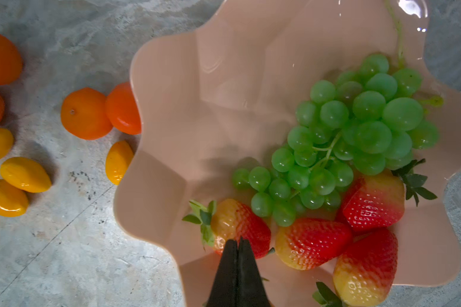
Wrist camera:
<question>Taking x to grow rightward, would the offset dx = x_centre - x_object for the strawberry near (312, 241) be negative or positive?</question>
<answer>negative</answer>
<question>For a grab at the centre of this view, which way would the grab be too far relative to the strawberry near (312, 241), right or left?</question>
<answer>left</answer>
